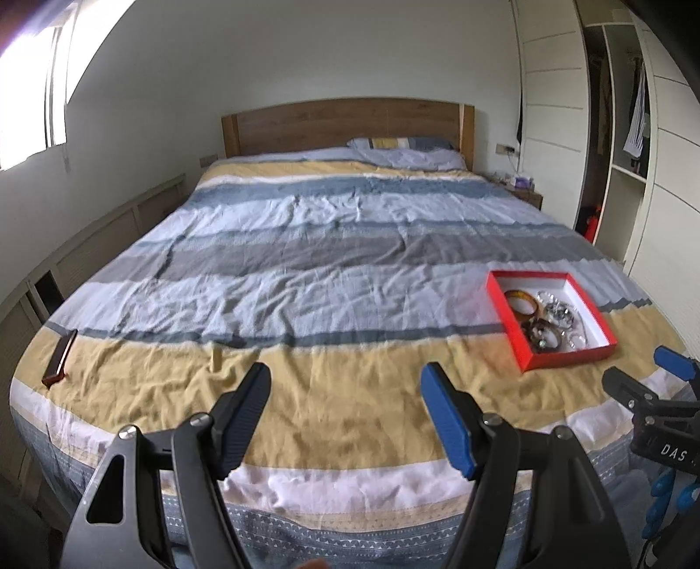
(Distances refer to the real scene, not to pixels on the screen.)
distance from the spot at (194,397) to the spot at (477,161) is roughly 2271 millimeters
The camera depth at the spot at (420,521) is 169 millimeters.
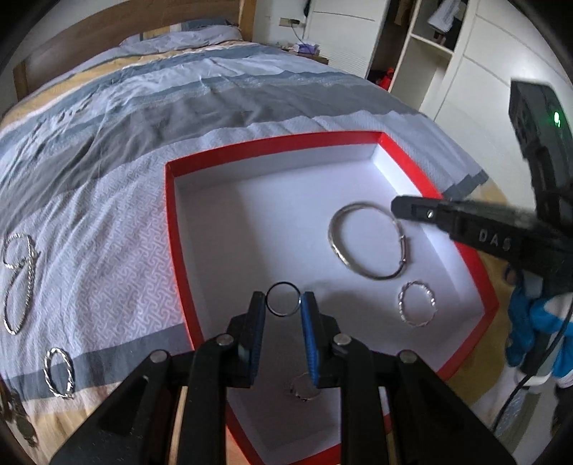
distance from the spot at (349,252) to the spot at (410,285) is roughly 59 millimeters
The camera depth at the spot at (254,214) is 164 millimeters.
